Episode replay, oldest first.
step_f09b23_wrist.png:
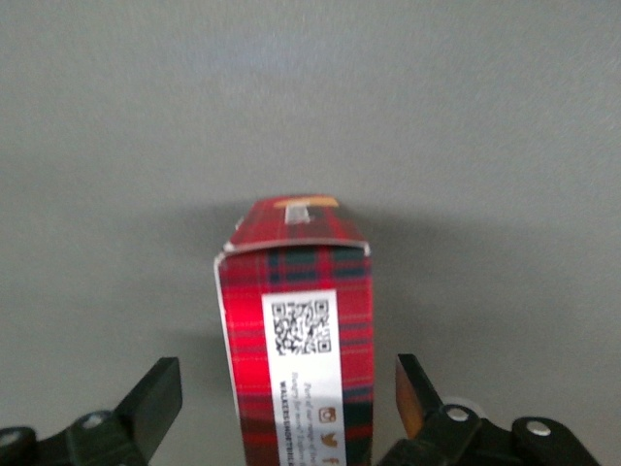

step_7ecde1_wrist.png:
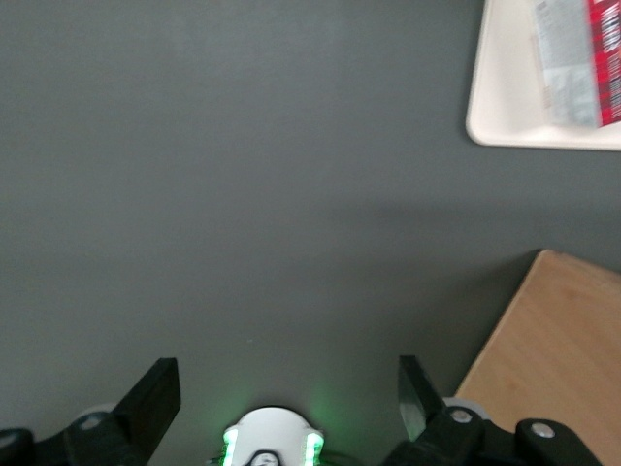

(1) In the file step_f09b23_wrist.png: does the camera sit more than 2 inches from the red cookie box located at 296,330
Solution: yes
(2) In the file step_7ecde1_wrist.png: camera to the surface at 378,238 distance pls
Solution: 23.2 inches
